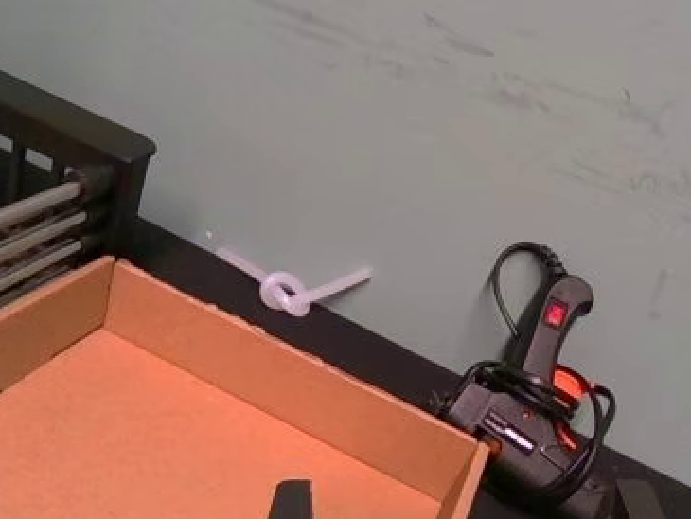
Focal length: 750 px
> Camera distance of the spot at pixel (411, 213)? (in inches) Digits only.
16.2
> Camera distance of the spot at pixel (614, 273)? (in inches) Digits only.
14.8
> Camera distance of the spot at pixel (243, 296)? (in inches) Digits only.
17.5
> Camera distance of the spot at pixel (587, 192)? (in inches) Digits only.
14.5
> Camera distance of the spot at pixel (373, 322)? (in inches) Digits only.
17.6
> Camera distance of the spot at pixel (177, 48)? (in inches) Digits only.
17.3
